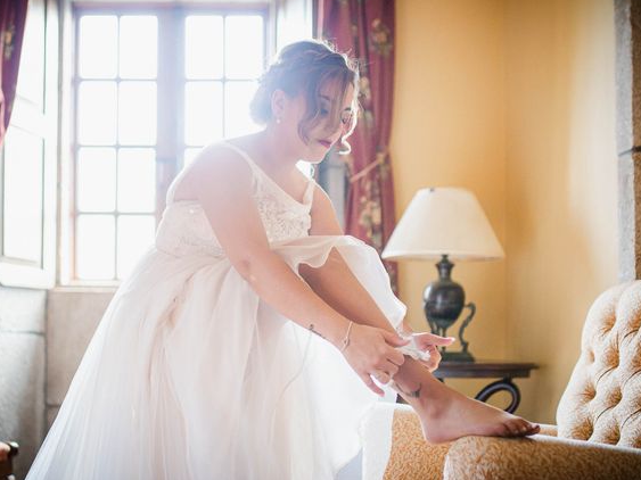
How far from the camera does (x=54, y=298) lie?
3.73 m

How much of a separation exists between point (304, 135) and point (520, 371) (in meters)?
1.57

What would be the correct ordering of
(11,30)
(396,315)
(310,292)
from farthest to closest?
(11,30), (396,315), (310,292)

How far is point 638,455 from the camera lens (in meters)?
1.20

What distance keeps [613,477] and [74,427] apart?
1.01 metres

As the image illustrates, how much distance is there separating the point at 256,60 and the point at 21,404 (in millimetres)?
1915

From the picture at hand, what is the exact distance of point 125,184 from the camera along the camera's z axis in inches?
157

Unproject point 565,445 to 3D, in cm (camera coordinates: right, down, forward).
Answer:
(35, 30, 119)

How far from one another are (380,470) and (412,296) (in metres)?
1.63

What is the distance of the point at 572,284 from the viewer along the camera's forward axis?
9.68ft

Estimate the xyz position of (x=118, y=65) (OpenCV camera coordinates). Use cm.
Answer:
(-98, -85, 402)

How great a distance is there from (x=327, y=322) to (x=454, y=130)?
2299 millimetres

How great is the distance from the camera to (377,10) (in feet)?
11.7

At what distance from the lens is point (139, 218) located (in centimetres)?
399

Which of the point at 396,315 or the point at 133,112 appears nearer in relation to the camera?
the point at 396,315

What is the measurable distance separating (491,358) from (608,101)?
4.35 ft

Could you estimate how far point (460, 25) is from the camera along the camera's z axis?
3.66 metres

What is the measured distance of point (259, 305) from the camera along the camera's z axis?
1631mm

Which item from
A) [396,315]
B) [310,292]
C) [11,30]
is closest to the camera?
[310,292]

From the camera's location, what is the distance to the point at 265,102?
1.90 m

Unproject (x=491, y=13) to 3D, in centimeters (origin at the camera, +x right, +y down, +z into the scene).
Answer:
(76, -101, 366)

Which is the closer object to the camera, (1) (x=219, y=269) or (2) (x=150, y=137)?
(1) (x=219, y=269)

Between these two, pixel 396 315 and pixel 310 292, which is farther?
pixel 396 315
